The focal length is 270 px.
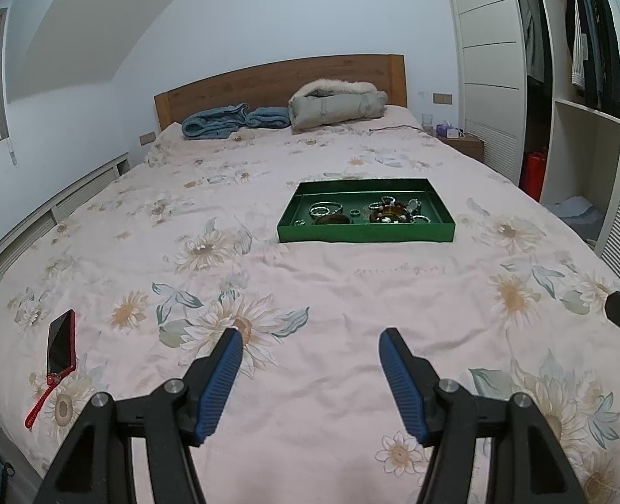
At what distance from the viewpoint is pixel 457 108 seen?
5.568ft

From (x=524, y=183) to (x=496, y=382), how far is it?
161.4cm

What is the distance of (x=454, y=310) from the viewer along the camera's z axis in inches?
11.59

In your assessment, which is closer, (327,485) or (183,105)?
(327,485)

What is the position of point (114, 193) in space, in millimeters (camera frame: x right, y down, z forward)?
(-943, -292, 1044)

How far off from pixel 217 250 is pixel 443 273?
1.210 feet

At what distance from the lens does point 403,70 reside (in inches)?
59.75

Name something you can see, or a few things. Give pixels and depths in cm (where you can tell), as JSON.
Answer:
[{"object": "green tray", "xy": [366, 233], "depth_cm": 43.0}, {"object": "red case", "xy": [61, 344]}, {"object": "grey fur-trimmed coat", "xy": [337, 105], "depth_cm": 129.6}]

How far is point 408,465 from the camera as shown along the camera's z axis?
16.2cm

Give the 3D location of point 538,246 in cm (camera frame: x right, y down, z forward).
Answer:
(40.4, -1.4, 35.6)

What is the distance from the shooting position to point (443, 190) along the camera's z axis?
57.7 cm

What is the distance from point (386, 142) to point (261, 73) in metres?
1.14

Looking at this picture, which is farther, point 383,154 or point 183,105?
point 183,105

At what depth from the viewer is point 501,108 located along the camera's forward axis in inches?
47.07

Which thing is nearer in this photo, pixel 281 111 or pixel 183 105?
pixel 281 111

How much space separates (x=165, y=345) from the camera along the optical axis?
0.955 ft

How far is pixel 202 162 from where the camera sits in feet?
3.85

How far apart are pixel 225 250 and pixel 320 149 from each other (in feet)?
2.33
